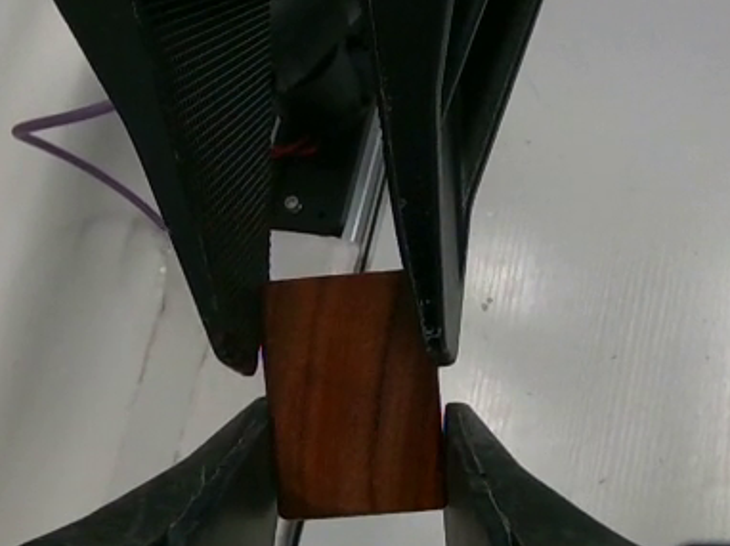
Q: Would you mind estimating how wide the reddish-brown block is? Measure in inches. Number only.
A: 1.1
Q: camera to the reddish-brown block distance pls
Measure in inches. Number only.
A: 5.1
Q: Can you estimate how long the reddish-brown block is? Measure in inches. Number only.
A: 1.6
